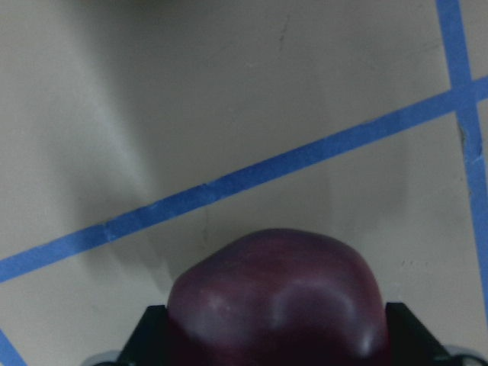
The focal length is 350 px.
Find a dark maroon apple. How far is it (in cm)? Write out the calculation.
Location: (282, 297)
Edges: (169, 297), (380, 297)
Apparent size = 380 - 169 = 211 px
Physical size ≈ 8.7 cm
Distance = focal length × physical size / apparent size = 350 × 8.7 / 211 = 14.4 cm
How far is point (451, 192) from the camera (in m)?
0.171
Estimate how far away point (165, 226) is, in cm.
15.7
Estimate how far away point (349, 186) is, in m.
0.163
